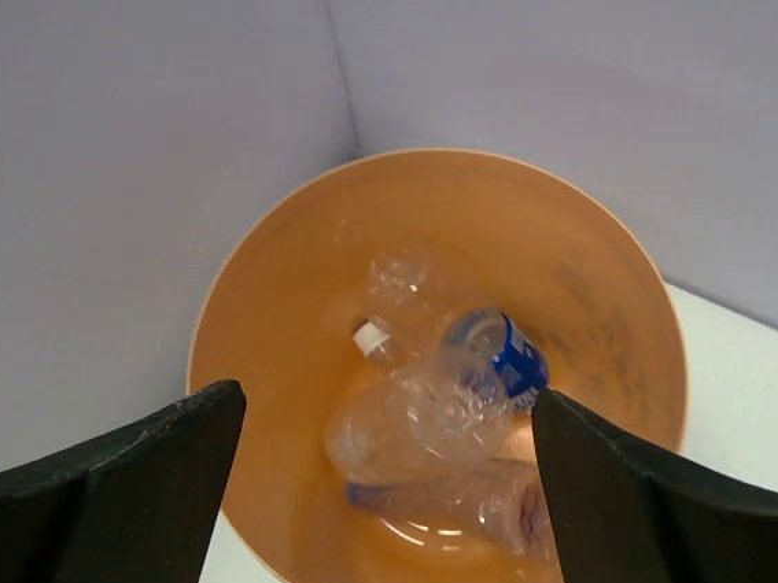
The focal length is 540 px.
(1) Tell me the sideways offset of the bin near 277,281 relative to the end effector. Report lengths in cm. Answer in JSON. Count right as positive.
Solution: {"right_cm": -7.0}
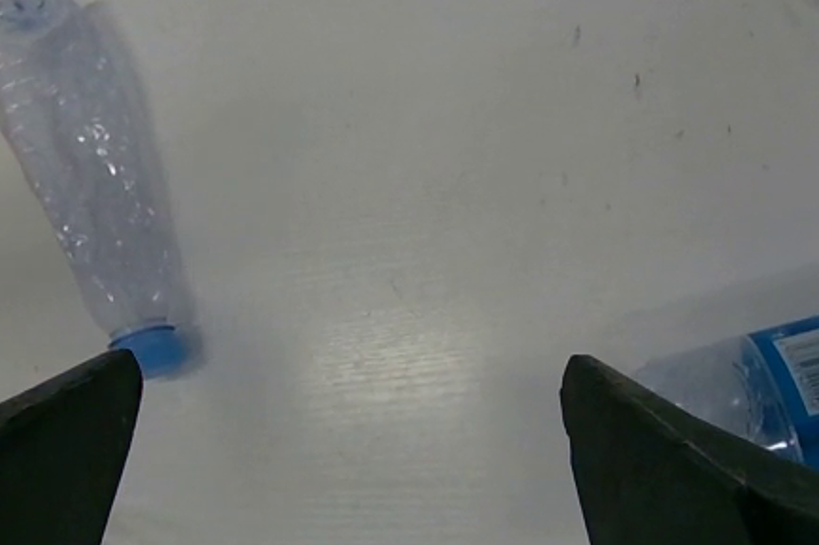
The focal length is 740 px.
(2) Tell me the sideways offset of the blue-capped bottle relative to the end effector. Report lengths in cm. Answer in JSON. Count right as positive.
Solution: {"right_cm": -15.4}
